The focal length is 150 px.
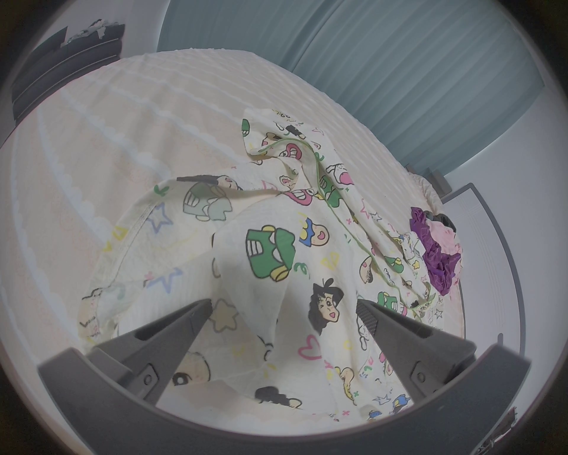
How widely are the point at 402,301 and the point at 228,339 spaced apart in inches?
10.63

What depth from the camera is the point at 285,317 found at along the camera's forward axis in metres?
0.111

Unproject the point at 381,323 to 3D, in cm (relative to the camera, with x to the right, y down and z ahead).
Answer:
(5.0, 4.8, 6.1)

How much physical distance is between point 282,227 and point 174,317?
0.361 feet

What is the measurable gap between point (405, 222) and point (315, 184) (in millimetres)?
354

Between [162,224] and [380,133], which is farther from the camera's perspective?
[380,133]

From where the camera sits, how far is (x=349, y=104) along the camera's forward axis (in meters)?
0.956

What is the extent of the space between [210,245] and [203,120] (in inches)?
7.07

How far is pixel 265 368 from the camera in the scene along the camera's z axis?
8.7cm

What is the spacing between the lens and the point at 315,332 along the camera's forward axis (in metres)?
0.114

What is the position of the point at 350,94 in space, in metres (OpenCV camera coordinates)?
(0.521, -1.019, 0.891)

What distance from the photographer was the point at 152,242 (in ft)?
0.299

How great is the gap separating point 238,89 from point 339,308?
441 mm

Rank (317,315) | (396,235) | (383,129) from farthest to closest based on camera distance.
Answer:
(383,129), (396,235), (317,315)

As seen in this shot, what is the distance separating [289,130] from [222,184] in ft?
0.439

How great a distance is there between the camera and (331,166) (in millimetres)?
190

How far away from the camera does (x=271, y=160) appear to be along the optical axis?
7.45 inches

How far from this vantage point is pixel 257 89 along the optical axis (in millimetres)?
306

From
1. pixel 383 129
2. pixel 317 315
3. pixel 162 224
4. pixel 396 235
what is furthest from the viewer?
pixel 383 129

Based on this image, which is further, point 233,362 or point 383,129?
point 383,129

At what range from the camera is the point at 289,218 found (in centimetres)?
15.7

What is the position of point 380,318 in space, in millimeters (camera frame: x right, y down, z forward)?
(49, 46, 62)
